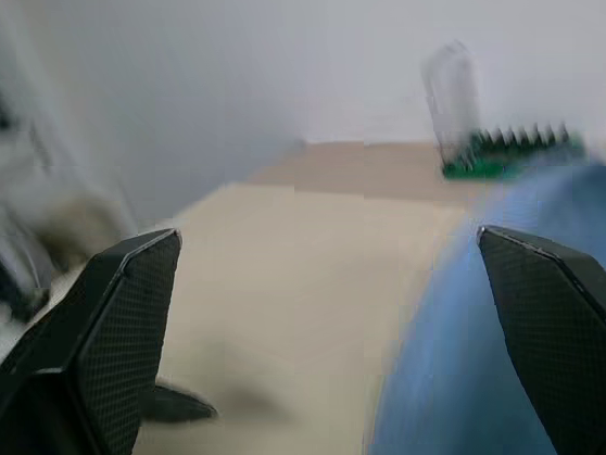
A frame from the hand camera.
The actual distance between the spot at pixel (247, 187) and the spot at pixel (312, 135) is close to 7.3 inches.
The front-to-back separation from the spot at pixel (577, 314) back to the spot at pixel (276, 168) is 29.6 inches.
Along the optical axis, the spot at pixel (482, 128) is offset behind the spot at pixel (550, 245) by 22.9 inches.
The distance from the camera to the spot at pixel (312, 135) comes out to 34.0 inches.
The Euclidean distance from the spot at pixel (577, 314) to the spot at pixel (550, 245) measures 0.6 inches.
